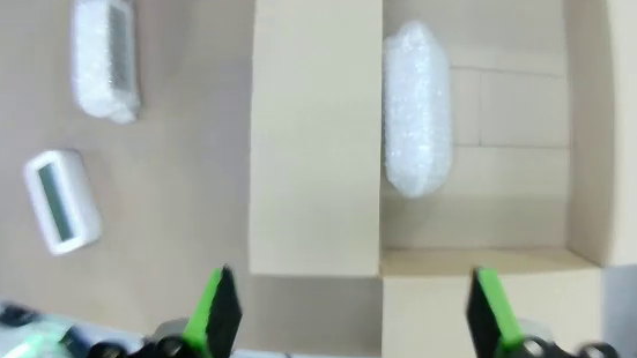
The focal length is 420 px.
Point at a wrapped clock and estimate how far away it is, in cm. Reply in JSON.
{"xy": [417, 112], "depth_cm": 39.9}
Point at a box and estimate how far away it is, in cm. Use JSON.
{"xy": [608, 102], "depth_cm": 38.1}
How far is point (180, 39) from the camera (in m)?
0.505
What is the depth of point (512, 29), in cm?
47.1
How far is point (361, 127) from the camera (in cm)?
38.0
